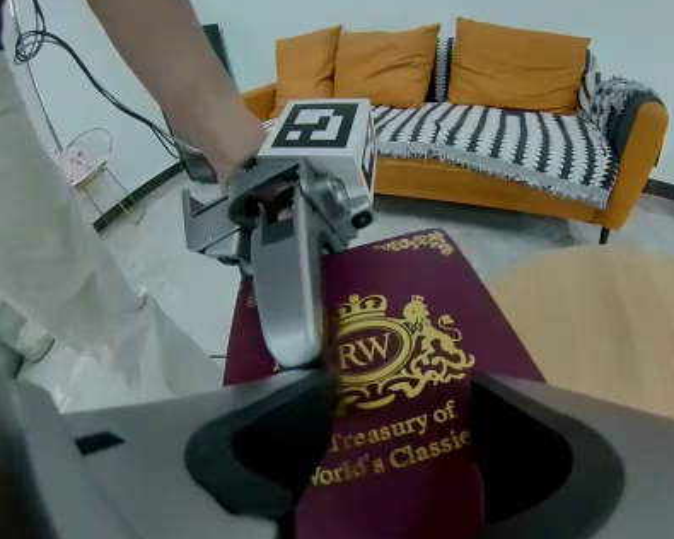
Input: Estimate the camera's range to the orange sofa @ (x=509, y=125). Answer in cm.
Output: 60.3
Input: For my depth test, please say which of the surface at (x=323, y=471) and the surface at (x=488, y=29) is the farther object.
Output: surface at (x=488, y=29)
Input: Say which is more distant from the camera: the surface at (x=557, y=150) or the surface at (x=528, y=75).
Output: surface at (x=528, y=75)
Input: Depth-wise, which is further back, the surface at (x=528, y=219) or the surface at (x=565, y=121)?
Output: surface at (x=528, y=219)
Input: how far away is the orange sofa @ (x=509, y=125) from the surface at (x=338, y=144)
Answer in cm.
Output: 77.3
